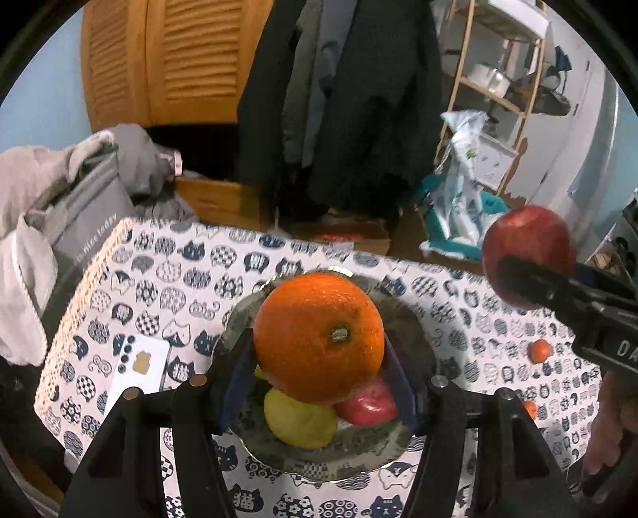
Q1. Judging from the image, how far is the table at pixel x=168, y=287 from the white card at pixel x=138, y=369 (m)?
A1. 0.127 m

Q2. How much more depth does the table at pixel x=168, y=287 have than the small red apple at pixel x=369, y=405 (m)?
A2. 0.104 m

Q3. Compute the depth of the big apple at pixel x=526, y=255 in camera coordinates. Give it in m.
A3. 0.092 m

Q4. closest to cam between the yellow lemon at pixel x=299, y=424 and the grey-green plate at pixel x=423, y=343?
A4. the yellow lemon

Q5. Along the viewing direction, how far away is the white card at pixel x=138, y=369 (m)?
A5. 0.226 m

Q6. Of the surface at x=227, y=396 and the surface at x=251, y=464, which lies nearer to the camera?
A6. the surface at x=227, y=396

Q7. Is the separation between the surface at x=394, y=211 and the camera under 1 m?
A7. yep

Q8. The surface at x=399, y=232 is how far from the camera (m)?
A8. 0.687 m

